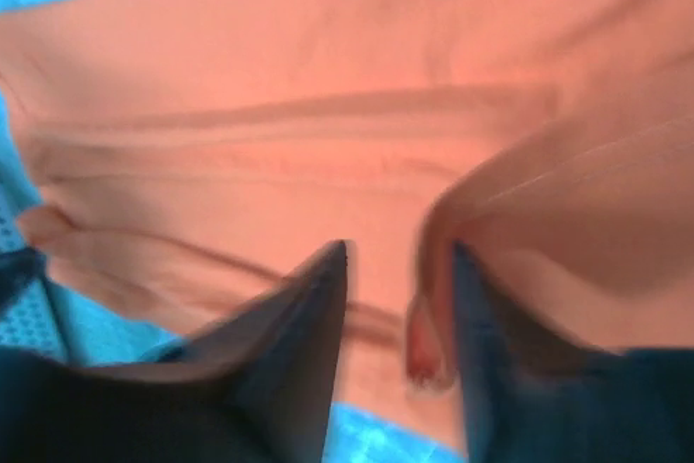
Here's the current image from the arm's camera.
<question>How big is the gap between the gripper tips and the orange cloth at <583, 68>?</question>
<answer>Distance is 7.5 centimeters.</answer>
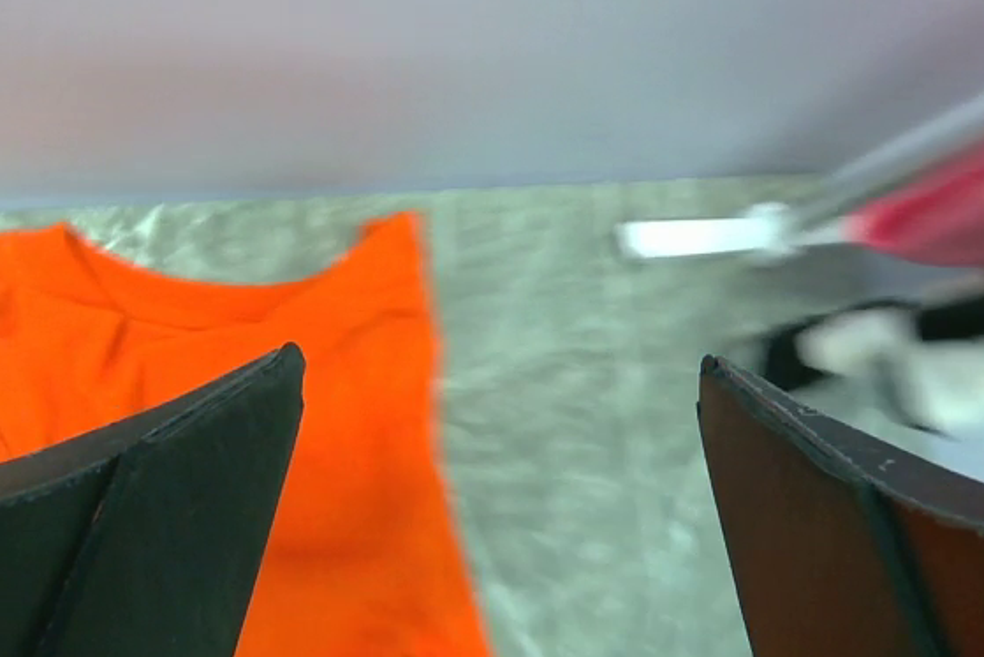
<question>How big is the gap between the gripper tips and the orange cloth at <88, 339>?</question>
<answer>Distance is 25.7 centimeters.</answer>
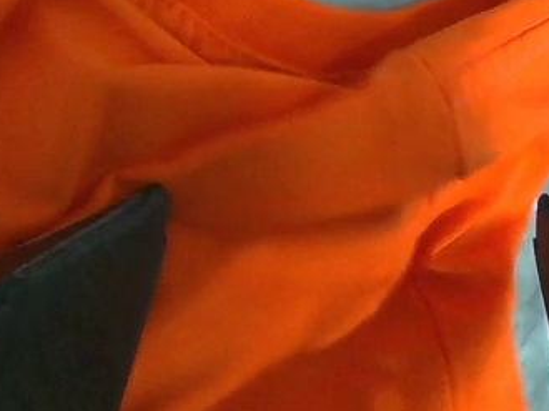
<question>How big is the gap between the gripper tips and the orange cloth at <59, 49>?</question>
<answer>Distance is 6.9 centimeters.</answer>
